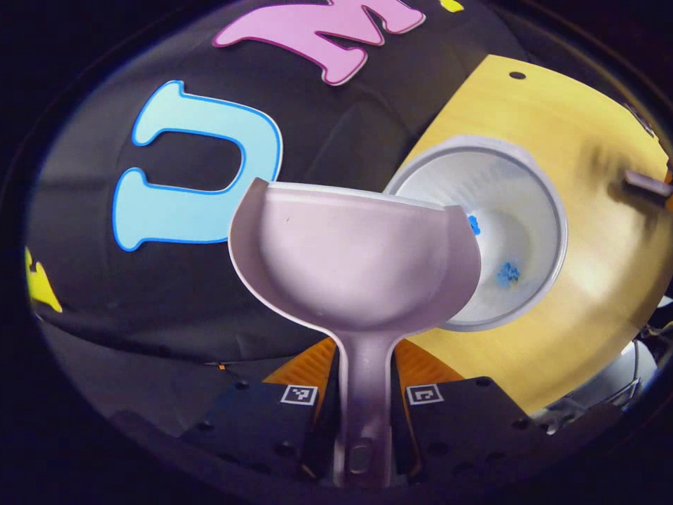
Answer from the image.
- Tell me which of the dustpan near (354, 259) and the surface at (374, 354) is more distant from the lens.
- the dustpan near (354, 259)
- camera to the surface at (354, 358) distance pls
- about 9.8 centimetres
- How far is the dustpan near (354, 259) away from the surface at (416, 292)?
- about 4.9 centimetres
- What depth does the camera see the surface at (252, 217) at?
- about 14.9 centimetres
